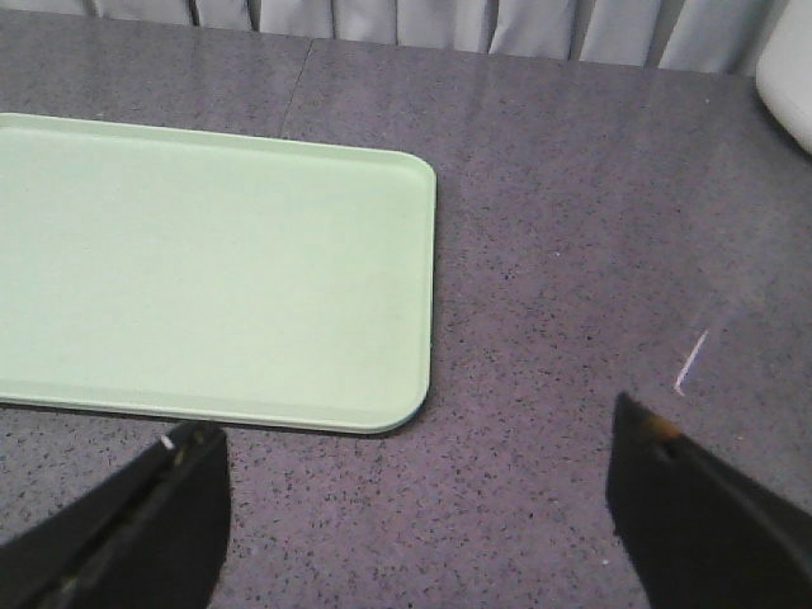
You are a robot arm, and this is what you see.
Is the tray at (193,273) within a radius of 0.41 m around the gripper fingertips? Return a boolean.
Answer:
true
